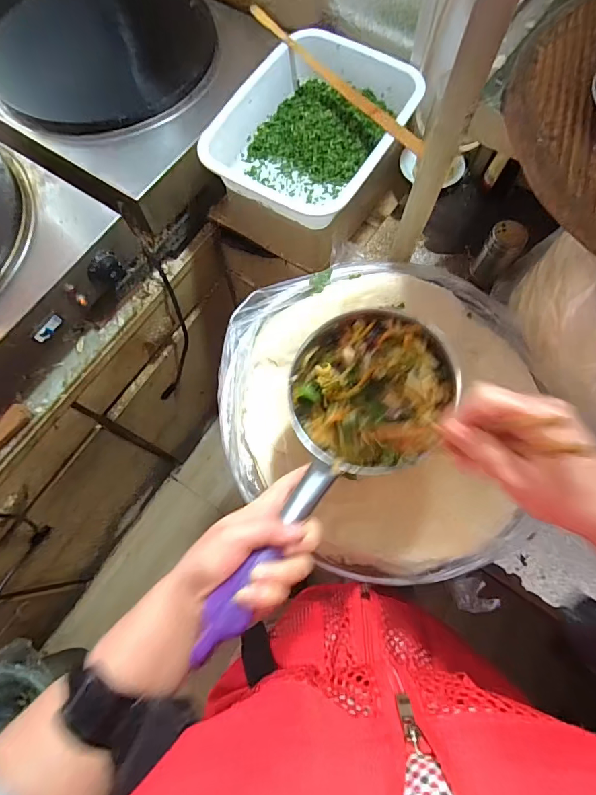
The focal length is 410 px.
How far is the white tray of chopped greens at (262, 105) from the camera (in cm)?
66.8
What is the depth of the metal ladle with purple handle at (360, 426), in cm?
37.6
